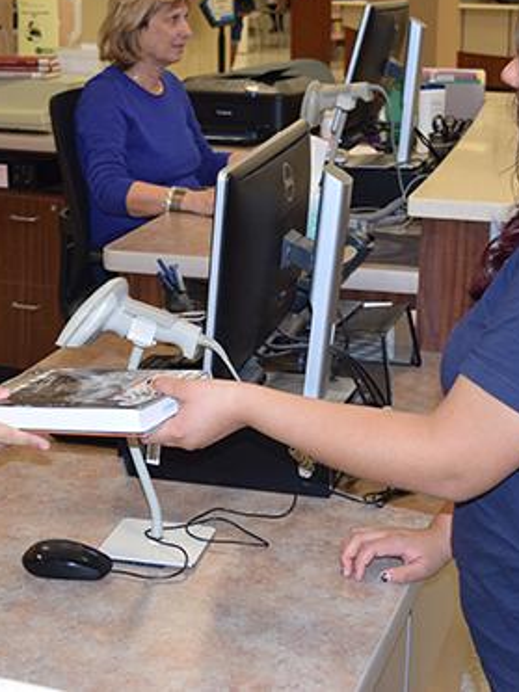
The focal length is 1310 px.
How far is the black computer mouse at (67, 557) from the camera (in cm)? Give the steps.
Endpoints: (21, 557), (113, 562)
True size ≈ 11.6 cm
Apparent size = √((113 - 21)² + (562 - 557)²) = 92 px
Depth = focal length × true size / apparent size = 1310 × 11.6 / 92 = 165.2 cm
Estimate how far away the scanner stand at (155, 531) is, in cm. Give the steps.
Endpoints: (140, 442), (110, 560)
True size ≈ 16.3 cm
Apparent size = √((140 - 110)² + (560 - 442)²) = 122 px
Depth = focal length × true size / apparent size = 1310 × 16.3 / 122 = 175.0 cm
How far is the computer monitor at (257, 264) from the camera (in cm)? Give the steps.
Endpoints: (275, 134), (246, 375)
True size ≈ 35.3 cm
Apparent size = √((275 - 246)² + (375 - 134)²) = 243 px
Depth = focal length × true size / apparent size = 1310 × 35.3 / 243 = 190.3 cm
